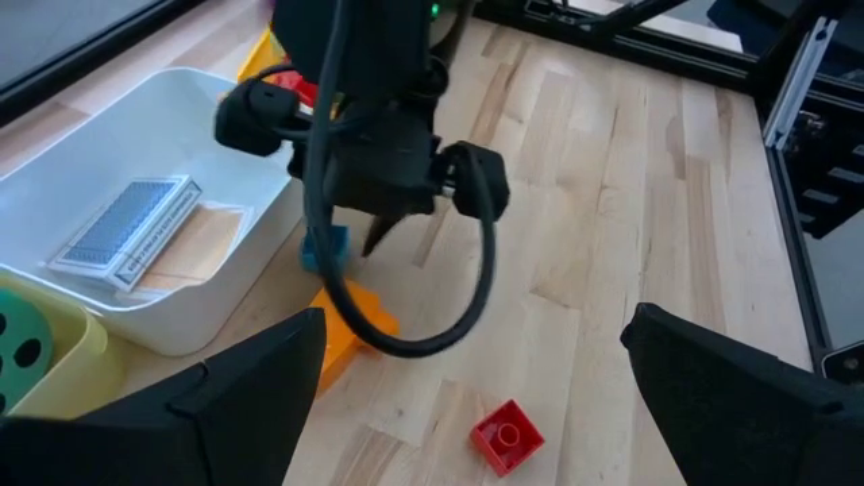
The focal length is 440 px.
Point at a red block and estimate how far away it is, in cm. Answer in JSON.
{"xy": [505, 436], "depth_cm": 27.4}
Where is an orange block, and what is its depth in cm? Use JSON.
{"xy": [343, 343], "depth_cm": 27.9}
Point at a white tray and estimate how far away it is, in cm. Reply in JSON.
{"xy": [145, 139], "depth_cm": 34.4}
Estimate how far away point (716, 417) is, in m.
0.075
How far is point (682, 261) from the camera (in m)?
0.393
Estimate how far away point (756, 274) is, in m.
0.394
